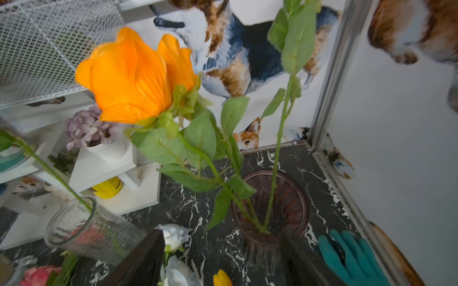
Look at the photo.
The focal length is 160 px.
Verify: TCP axis passes within 50 millimetres of the orange tulip located at (123, 73).
No
tcp to the orange tulip located at (123, 73) along the approach axis, how far
No need to be exact.
58 millimetres
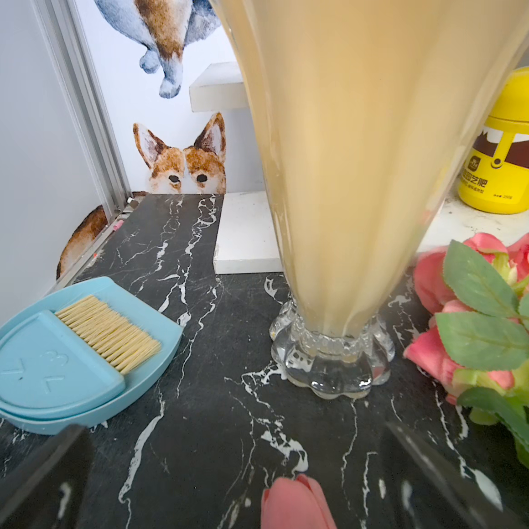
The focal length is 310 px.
tcp to the pink bloom located at (297, 523) along the approach axis, how far
No need to be exact.
10 millimetres
